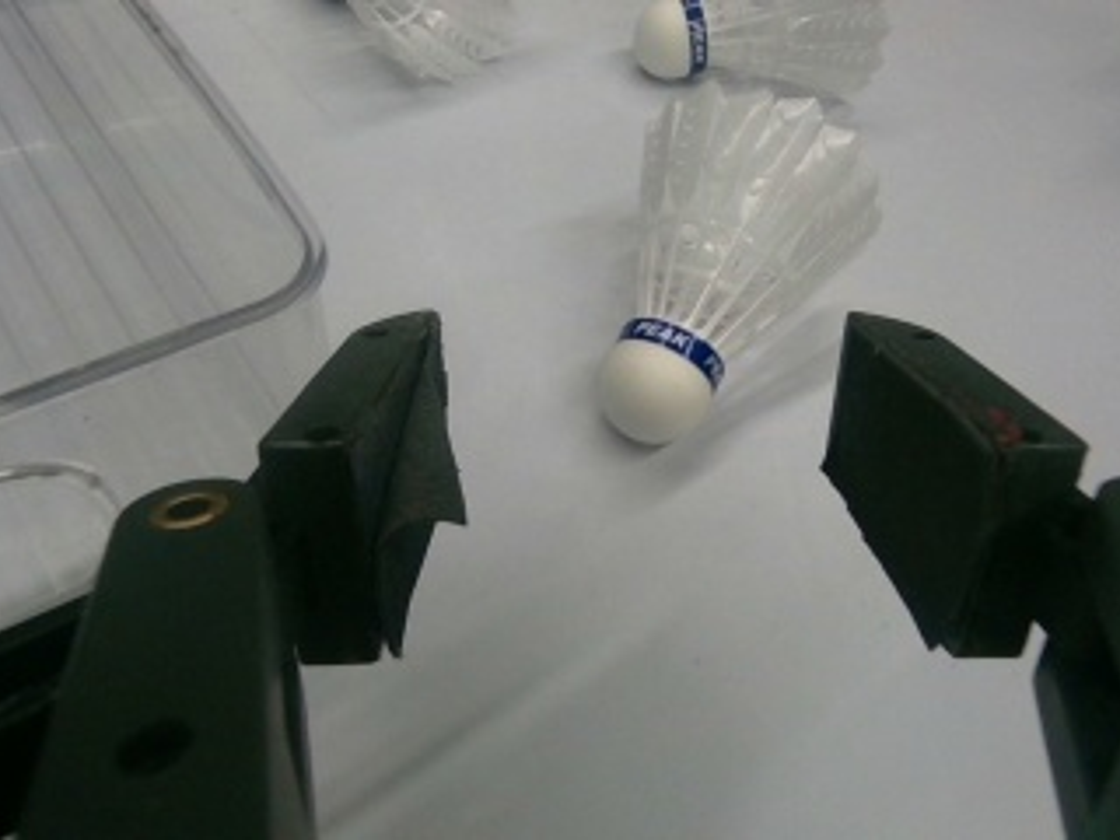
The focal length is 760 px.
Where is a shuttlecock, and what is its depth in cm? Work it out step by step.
Position in the image: (799, 43)
Endpoints: (635, 49), (880, 49)
Size in pixels = 880 − 635 = 245 px
Actual size ≈ 8.2 cm
Depth = focal length × actual size / size in pixels = 760 × 8.2 / 245 = 25.4 cm
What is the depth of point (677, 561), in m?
0.16
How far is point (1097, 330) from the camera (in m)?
0.23
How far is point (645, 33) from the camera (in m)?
0.26
